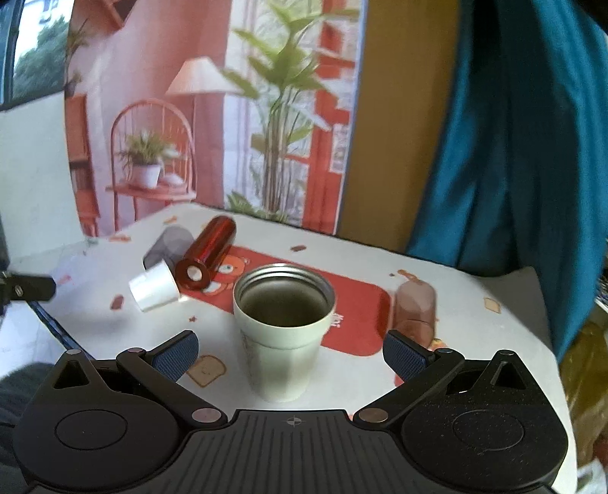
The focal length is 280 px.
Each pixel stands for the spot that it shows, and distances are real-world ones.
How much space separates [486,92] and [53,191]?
1.807m

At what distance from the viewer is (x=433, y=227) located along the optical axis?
0.560 m

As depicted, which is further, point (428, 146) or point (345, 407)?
point (428, 146)

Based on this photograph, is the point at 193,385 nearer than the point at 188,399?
No

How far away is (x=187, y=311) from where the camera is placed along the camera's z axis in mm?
406

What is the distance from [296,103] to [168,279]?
62.4 cm

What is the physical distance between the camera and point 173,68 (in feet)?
2.323

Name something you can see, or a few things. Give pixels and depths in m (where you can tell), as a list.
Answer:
- brown translucent cup [414, 310]: 0.354 m
- red metallic cup [207, 254]: 0.456 m
- cream tumbler [283, 327]
- grey translucent cup [168, 245]: 0.453 m

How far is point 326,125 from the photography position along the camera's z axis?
29.29 inches

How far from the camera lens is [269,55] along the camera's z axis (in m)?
0.654

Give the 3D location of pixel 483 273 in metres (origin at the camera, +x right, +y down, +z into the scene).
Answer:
(0.444, 0.020, 0.547)

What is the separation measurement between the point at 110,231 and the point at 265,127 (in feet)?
2.900

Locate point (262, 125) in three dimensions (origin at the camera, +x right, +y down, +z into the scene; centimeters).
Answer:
(-8.8, -42.0, 77.9)

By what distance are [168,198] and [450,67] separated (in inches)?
38.83

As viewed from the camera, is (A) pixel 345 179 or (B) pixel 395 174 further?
(A) pixel 345 179

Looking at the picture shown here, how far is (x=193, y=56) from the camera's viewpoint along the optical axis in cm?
67.9

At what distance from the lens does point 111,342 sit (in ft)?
1.087

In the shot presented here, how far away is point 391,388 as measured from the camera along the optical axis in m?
0.315
